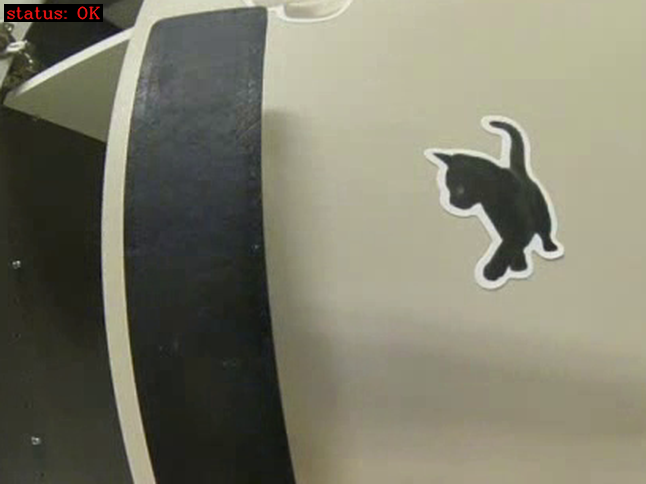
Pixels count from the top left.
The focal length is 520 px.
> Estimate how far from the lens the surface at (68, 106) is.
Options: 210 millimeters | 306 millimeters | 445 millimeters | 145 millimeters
445 millimeters
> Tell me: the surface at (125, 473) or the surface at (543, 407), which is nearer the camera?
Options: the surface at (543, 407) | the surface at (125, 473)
the surface at (543, 407)
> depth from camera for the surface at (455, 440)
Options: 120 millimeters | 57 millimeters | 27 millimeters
120 millimeters
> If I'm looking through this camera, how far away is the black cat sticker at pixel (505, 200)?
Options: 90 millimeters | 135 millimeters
135 millimeters
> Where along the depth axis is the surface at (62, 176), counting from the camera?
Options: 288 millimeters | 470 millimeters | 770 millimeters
470 millimeters
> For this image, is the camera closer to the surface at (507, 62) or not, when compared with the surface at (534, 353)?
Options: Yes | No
No
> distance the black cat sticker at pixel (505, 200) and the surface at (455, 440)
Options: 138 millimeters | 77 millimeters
77 millimeters
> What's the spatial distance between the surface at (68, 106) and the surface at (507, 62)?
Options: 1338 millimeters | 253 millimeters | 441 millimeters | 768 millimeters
441 millimeters
